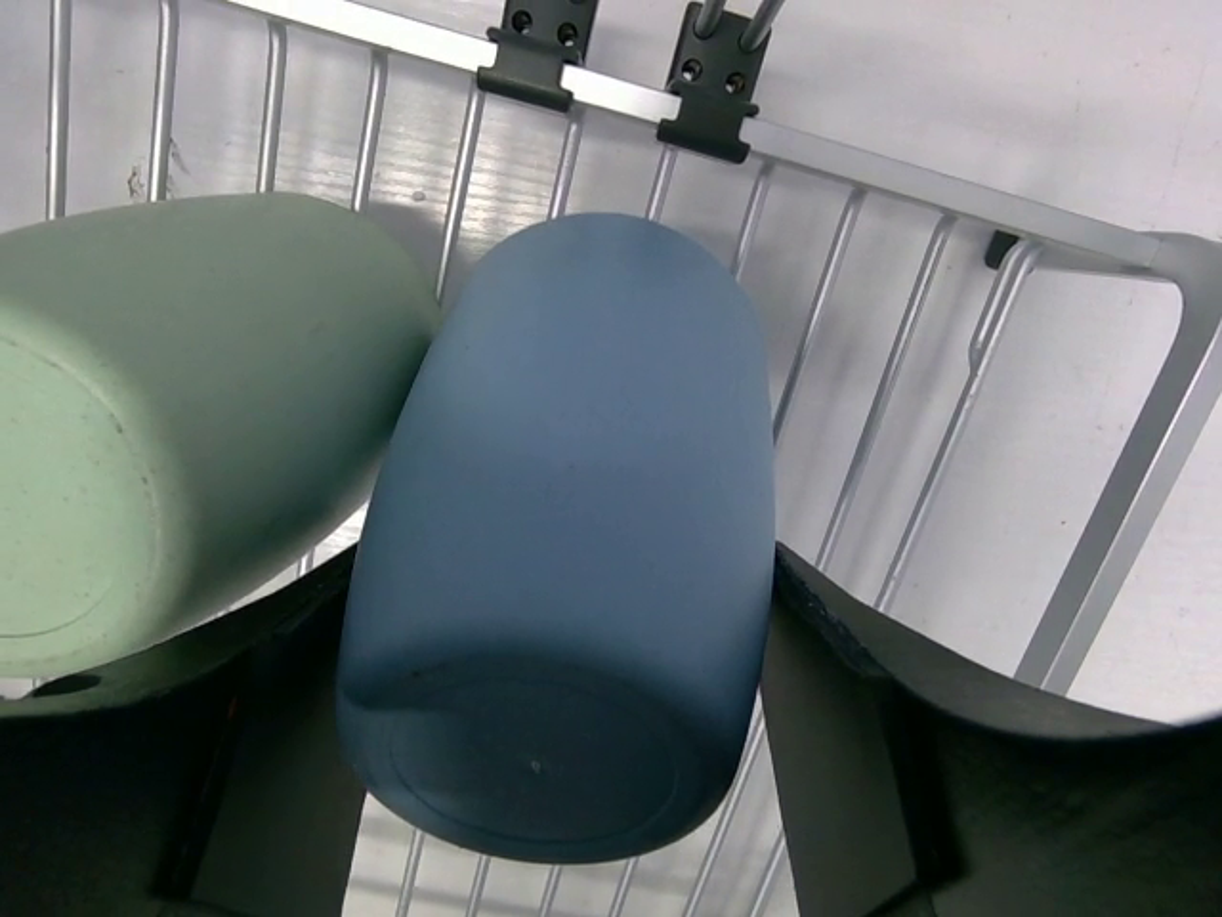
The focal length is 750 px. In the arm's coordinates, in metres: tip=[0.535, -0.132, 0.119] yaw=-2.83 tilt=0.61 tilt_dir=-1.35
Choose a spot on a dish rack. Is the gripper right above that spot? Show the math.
Dish rack: at (600, 104)
Going straight down, the gripper lands at: (578, 552)
Error right in the picture: about 0.005 m
Error up in the picture: about 0.087 m
Picture right, in the arm's axes = (cos(yaw), sin(yaw)) = (cos(-2.83), sin(-2.83)) = (-0.952, -0.307)
Picture up, in the arm's axes = (-sin(yaw), cos(yaw)) = (0.307, -0.952)
Move = error right * picture right + error up * picture up = 0.005 * (-0.952, -0.307) + 0.087 * (0.307, -0.952) = (0.022, -0.084) m
Goal = tip + move = (0.535, -0.132) + (0.022, -0.084) = (0.557, -0.216) m
Distance to move = sqrt(0.022^2 + (-0.084)^2) = 0.087 m
Lined up (within 0.02 m)? 0.087 >= 0.02, so no
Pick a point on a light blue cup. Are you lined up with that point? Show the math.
Light blue cup: at (554, 650)
Going straight down, the gripper lands at: (578, 552)
Error right in the picture: about -0.004 m
Error up in the picture: about 0.012 m, ignoring height (the point only appears below the landing spot because of the viewpoint)
Picture right, in the arm's axes = (cos(yaw), sin(yaw)) = (cos(-2.83), sin(-2.83)) = (-0.952, -0.307)
Picture up, in the arm's axes = (-sin(yaw), cos(yaw)) = (0.307, -0.952)
Move = error right * picture right + error up * picture up = -0.004 * (-0.952, -0.307) + 0.012 * (0.307, -0.952) = (0.007, -0.010) m
Goal = tip + move = (0.535, -0.132) + (0.007, -0.010) = (0.542, -0.142) m
Distance to move = sqrt(0.007^2 + (-0.010)^2) = 0.012 m
Lined up (within 0.02 m)? 0.012 < 0.02, so yes
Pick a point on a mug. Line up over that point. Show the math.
Mug: at (210, 354)
Going straight down, the gripper lands at: (578, 552)
Error right in the picture: about -0.050 m
Error up in the picture: about 0.043 m
Picture right, in the arm's axes = (cos(yaw), sin(yaw)) = (cos(-2.83), sin(-2.83)) = (-0.952, -0.307)
Picture up, in the arm's axes = (-sin(yaw), cos(yaw)) = (0.307, -0.952)
Move = error right * picture right + error up * picture up = -0.050 * (-0.952, -0.307) + 0.043 * (0.307, -0.952) = (0.061, -0.026) m
Goal = tip + move = (0.535, -0.132) + (0.061, -0.026) = (0.596, -0.158) m
Distance to move = sqrt(0.061^2 + (-0.026)^2) = 0.066 m
Lined up before moving (within 0.02 m)? 0.066 >= 0.02, so no
